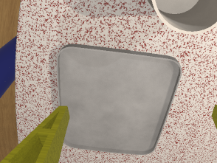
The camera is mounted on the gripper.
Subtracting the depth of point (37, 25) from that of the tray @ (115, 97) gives 0.05 m.
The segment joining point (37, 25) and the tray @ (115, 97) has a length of 0.16 m.
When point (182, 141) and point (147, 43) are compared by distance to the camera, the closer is point (147, 43).
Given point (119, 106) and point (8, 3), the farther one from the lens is point (8, 3).
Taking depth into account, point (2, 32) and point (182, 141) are 1.24 m apart.
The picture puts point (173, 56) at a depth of 0.27 m.
